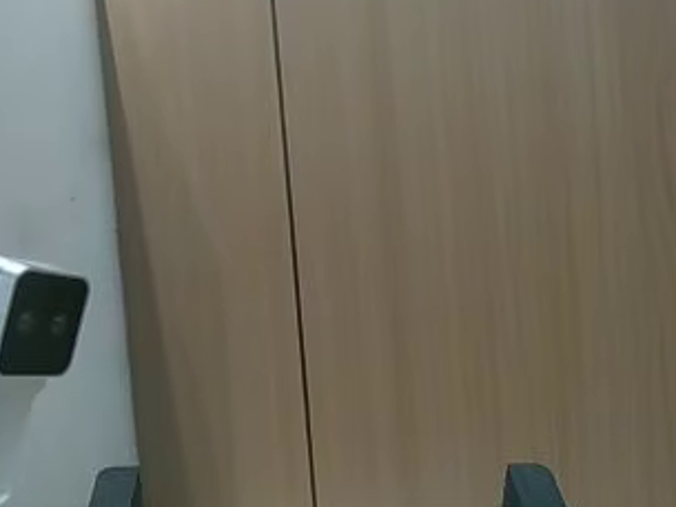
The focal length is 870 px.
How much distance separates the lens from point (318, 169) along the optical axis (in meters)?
0.669

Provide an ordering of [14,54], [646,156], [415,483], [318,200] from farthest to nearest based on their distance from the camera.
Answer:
[14,54] > [318,200] > [415,483] > [646,156]

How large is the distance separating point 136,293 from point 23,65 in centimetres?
27.2

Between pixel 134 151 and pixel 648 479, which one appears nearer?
pixel 648 479

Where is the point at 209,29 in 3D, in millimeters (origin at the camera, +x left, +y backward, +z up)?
(116, -783, 199)

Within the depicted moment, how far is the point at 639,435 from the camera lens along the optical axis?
46.0cm

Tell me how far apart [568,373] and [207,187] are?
421 millimetres

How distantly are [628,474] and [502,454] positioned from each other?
0.090 metres

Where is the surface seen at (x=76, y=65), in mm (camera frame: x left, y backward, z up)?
(287, -948, 206)

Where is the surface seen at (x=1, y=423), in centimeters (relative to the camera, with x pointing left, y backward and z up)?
(13.0, -32.3, -6.6)

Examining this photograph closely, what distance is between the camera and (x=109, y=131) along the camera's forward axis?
3.197ft

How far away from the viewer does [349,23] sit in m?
0.627

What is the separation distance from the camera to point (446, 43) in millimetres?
553

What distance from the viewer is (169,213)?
0.877 m

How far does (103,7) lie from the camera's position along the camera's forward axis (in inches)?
38.37

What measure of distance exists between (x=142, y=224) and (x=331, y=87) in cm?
35.9

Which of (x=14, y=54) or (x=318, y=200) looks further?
(x=14, y=54)

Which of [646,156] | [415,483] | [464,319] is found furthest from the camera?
[415,483]

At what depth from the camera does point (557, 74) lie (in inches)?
19.27

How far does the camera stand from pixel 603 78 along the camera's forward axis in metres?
0.465

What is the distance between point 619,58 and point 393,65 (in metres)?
0.175

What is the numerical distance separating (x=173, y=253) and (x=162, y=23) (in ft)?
0.742
